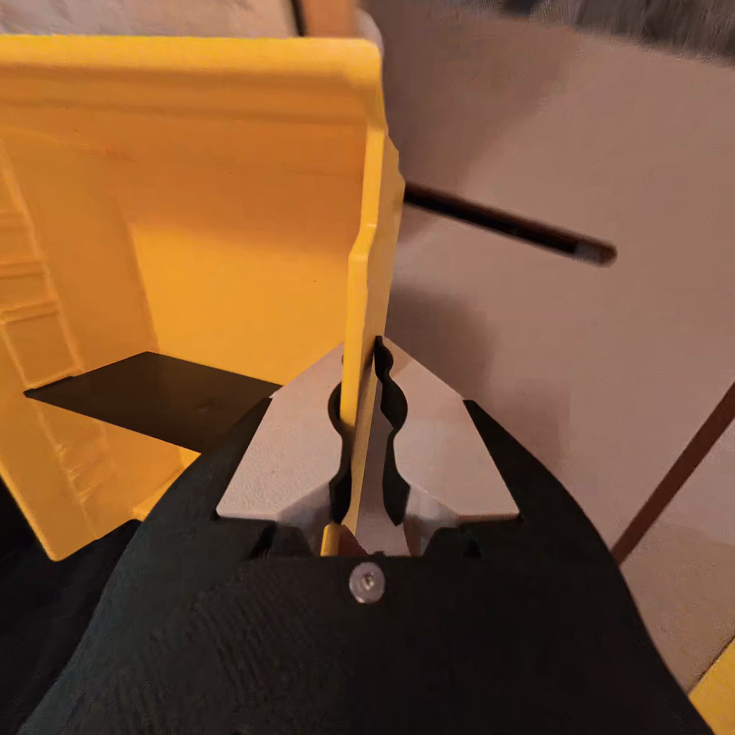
Has the spot at column 470, row 191 got more than 14 centimetres of space between it and the camera?
A: Yes
B: No
Answer: A
Please report the distance between the lens and the spot at column 261, row 283.
A: 41.7 centimetres
B: 8.7 centimetres
C: 19.1 centimetres
D: 4.0 centimetres
Answer: C
What's the camera depth reading for the spot at column 523, row 128?
A: 30.0 centimetres
B: 53.1 centimetres
Answer: A
how far away is the spot at column 693, row 137 from the spot at column 496, row 368
A: 26.2 centimetres
B: 41.0 centimetres
Answer: A
